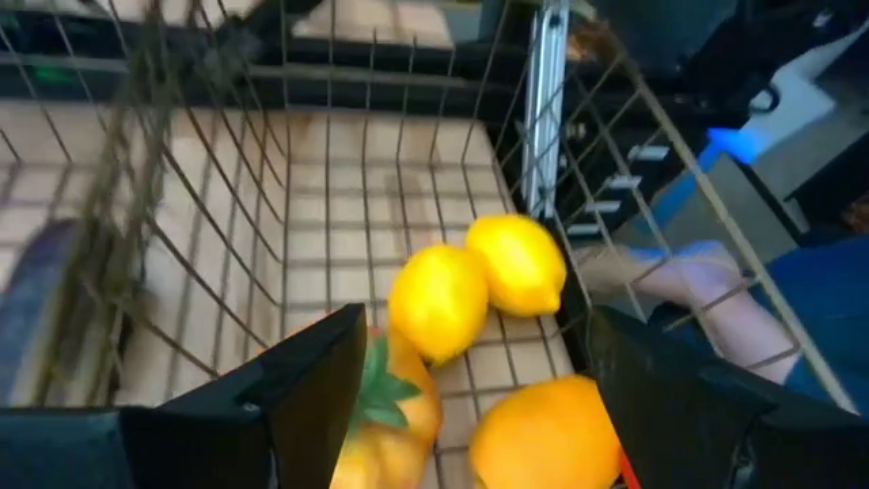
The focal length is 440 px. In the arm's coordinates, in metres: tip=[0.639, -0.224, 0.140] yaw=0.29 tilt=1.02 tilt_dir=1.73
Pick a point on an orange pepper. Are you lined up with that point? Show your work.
Orange pepper: at (389, 408)
Spot straight below the gripper: (424, 419)
Error right in the image ≈ -0.014 m
Error up in the image ≈ 0.001 m
Image right, in the arm's axes = (cos(yaw), sin(yaw)) = (cos(0.29), sin(0.29)) = (0.958, 0.286)
Image up, in the arm's axes = (-sin(yaw), cos(yaw)) = (-0.286, 0.958)
Move = error right × image right + error up × image up = -0.014 × (0.958, 0.286) + 0.001 × (-0.286, 0.958) = (-0.014, -0.003) m
Target = tip + move = (0.639, -0.224) + (-0.014, -0.003) = (0.625, -0.227) m
Length of the move = √((-0.014)² + (-0.003)²) = 0.014 m
Lined up (within 0.02 m)? 0.014 < 0.02, so yes
